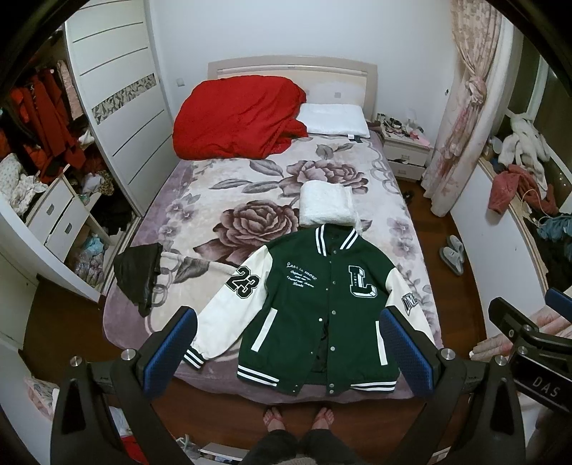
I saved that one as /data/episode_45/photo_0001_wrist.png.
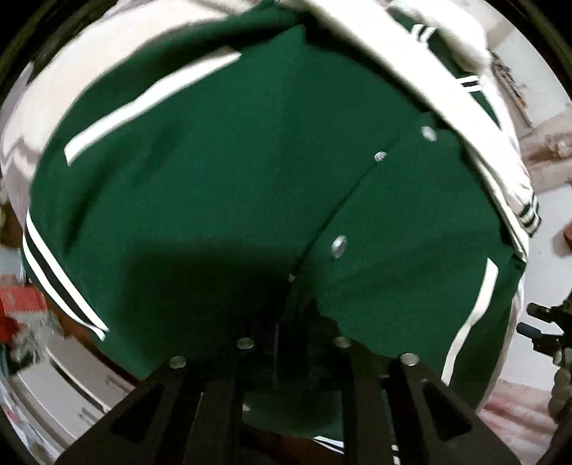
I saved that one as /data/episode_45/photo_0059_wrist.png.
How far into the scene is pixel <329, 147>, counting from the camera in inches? 5.4
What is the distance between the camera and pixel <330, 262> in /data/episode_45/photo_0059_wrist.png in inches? 5.1
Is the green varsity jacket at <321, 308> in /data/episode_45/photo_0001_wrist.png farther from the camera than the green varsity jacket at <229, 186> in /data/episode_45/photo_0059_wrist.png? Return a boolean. True
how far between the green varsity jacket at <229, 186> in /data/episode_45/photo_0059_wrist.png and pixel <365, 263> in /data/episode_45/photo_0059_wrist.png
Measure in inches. 3.8
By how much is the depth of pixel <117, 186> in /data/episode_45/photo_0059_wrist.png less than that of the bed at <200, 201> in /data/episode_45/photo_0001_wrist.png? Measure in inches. 35.3
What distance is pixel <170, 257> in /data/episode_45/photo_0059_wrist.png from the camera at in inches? 4.5
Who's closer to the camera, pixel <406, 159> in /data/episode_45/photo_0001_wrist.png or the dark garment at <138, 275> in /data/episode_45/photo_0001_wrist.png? dark garment at <138, 275> in /data/episode_45/photo_0001_wrist.png
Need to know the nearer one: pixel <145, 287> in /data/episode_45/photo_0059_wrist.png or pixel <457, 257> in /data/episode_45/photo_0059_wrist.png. pixel <145, 287> in /data/episode_45/photo_0059_wrist.png
